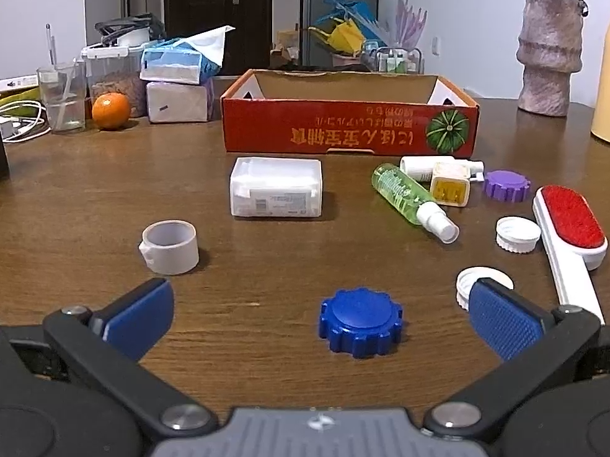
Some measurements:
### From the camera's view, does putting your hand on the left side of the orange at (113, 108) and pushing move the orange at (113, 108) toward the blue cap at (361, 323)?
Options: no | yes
yes

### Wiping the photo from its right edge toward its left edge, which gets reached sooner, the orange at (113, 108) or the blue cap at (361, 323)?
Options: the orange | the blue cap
the blue cap

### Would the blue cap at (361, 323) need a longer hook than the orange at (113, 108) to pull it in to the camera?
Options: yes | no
no

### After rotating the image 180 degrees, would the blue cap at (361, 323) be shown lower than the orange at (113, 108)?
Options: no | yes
no

